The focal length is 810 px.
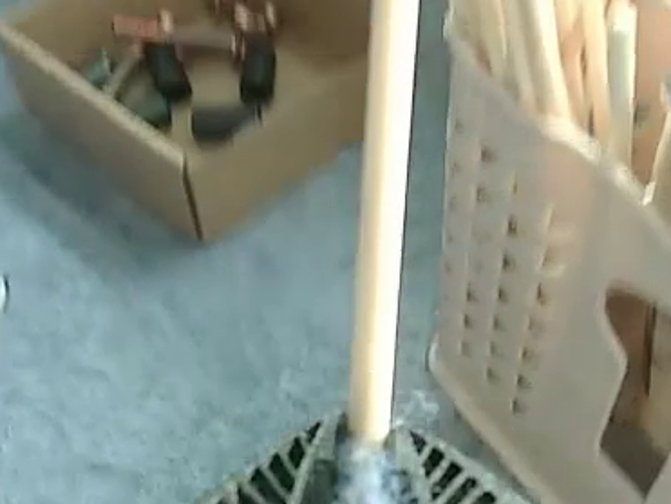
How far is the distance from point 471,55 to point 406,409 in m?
0.16

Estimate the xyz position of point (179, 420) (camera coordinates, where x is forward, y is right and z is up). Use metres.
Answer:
(0.330, -0.062, -0.067)

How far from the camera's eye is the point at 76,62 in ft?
1.51

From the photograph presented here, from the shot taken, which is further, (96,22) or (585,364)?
(96,22)

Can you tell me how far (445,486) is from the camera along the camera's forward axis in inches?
4.28

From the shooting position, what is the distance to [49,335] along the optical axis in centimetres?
36.1

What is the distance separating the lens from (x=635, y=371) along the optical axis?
9.17 inches

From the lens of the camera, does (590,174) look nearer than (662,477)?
Yes

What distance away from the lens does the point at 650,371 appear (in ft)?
0.73

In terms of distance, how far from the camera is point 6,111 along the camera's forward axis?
462 millimetres

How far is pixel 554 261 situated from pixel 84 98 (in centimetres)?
24.7

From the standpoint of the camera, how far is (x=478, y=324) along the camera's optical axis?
28.8 centimetres

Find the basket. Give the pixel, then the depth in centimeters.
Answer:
[541, 302], 24.5 centimeters

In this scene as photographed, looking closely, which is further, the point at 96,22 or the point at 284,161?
the point at 96,22

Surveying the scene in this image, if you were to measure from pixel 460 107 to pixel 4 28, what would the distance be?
0.908 ft

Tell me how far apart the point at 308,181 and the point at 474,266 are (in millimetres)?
158

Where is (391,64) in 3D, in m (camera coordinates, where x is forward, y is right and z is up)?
(0.105, 0.007, 0.024)

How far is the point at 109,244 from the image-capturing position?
394 mm
